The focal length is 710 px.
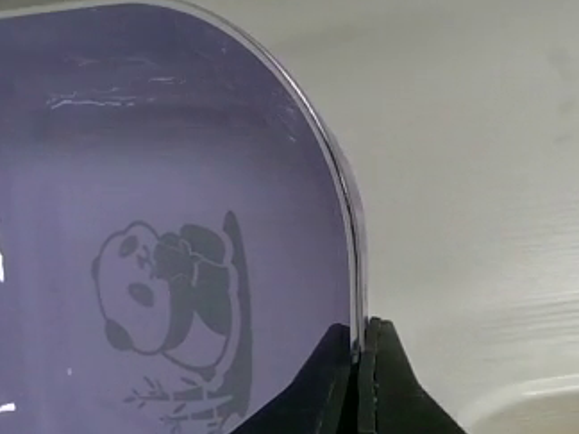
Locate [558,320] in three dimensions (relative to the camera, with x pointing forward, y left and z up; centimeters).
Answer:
(36.7, -14.6, -5.6)

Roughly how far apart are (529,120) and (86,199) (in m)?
0.29

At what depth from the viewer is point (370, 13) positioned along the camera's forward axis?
0.47m

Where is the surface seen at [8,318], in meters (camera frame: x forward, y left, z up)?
(0.204, 0.076, -0.028)

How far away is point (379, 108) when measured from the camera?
44.9 cm

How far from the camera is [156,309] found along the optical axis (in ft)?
0.62

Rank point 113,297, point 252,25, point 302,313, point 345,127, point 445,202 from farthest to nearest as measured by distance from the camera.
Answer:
point 252,25
point 345,127
point 445,202
point 113,297
point 302,313

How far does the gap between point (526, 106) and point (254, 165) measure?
0.919ft

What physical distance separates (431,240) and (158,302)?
0.25 meters

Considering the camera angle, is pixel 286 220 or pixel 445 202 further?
pixel 445 202

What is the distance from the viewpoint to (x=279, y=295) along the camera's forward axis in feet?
0.58

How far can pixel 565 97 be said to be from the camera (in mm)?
403

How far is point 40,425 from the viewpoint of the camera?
199 mm

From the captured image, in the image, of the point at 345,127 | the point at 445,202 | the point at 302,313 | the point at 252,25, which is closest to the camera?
the point at 302,313

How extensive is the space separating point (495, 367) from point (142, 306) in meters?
0.24

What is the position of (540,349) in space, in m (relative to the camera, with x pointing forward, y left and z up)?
(0.366, -0.136, -0.072)

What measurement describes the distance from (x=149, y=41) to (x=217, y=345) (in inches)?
3.01

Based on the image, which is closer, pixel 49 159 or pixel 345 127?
pixel 49 159

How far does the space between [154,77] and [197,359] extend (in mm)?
72

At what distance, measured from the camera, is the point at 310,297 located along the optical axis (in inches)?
6.82

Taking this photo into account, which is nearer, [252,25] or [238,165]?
[238,165]

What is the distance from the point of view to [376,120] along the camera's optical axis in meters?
0.45

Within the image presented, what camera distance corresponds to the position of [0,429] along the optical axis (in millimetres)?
199
